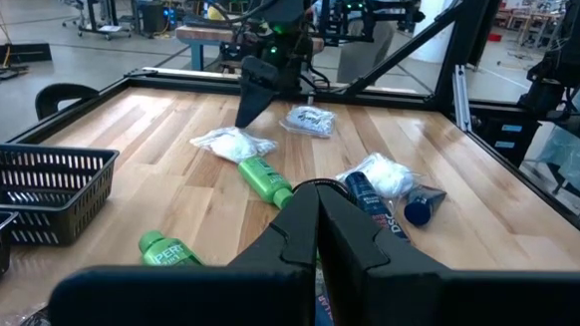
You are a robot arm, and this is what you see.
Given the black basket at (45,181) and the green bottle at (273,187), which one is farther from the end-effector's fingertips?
black basket
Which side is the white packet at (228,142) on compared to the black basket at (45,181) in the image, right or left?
right
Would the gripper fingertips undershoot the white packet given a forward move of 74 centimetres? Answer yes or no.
no
